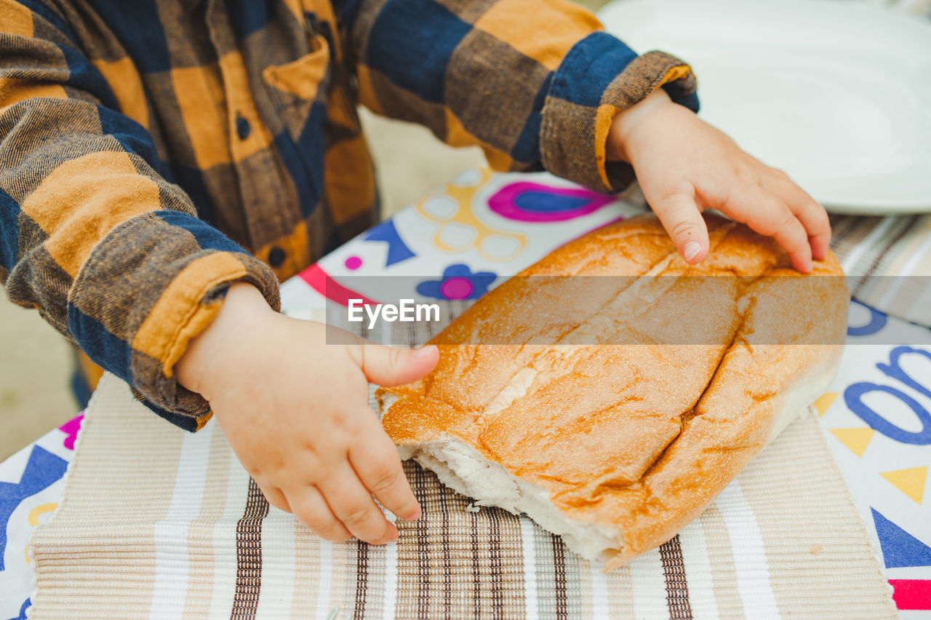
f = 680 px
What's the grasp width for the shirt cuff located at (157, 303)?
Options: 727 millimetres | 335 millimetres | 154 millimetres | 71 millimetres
71 millimetres
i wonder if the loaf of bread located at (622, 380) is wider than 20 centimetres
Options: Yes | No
No
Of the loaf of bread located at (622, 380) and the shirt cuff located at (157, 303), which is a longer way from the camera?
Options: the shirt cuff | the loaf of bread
the loaf of bread
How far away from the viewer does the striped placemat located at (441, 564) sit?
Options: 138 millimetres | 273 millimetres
273 millimetres
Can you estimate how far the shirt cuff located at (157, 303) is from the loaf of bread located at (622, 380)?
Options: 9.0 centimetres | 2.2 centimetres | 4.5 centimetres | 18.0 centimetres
18.0 centimetres
